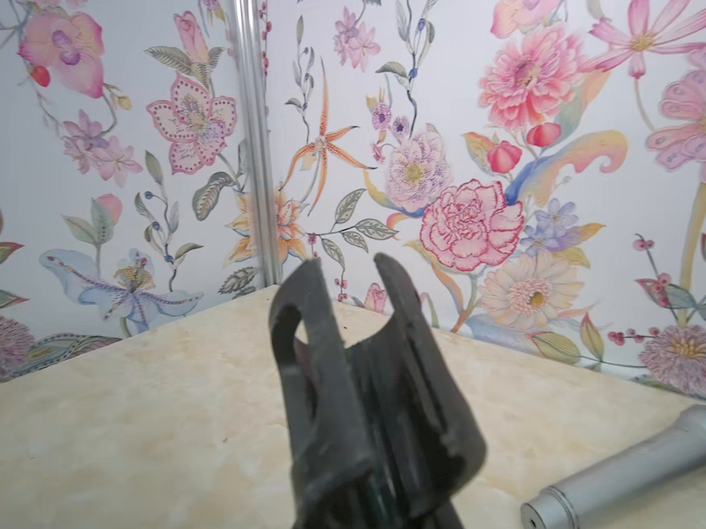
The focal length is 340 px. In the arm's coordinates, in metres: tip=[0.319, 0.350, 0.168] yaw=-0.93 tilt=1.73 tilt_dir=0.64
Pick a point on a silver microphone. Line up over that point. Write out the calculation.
Silver microphone: at (638, 472)
Going straight down, the gripper lands: below the picture
Offset right in the picture ~ 0.206 m
Offset up in the picture ~ 0.144 m
Picture right, in the arm's axes = (cos(yaw), sin(yaw)) = (cos(-0.93), sin(-0.93)) = (0.598, -0.802)
Picture up, in the arm's axes = (-sin(yaw), cos(yaw)) = (0.802, 0.598)
Move = offset right * picture right + offset up * picture up = 0.206 * (0.598, -0.802) + 0.144 * (0.802, 0.598) = (0.239, -0.079) m
Goal = tip + move = (0.319, 0.350) + (0.239, -0.079) = (0.558, 0.271) m
Length of the move = sqrt(0.239**2 + (-0.079)**2) = 0.252 m
Lined up before moving (within 0.02 m)? 0.252 >= 0.02, so no
